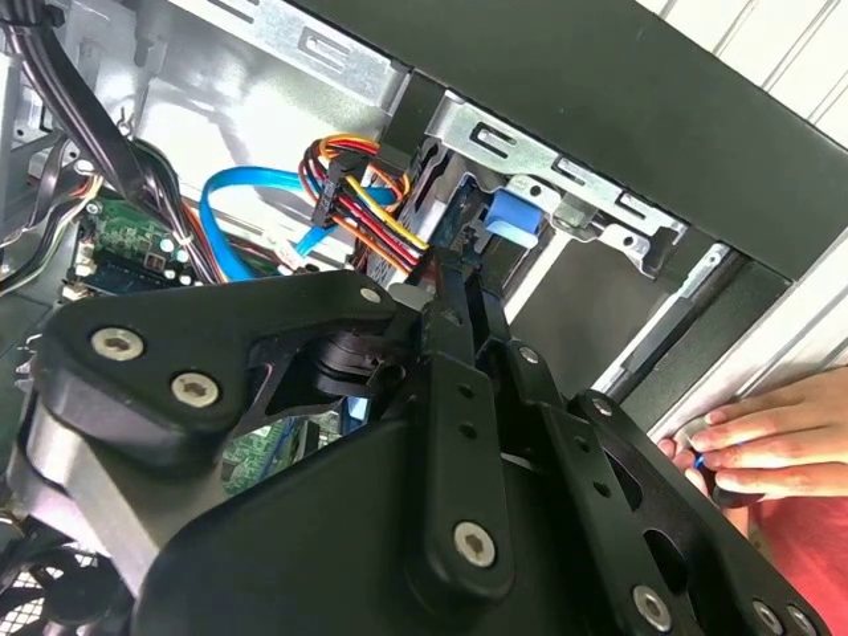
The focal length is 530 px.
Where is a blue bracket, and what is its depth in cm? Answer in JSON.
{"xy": [510, 217], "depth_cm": 16.1}
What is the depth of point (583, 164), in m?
0.14
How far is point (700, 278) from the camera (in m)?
0.16
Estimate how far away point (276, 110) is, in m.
0.29
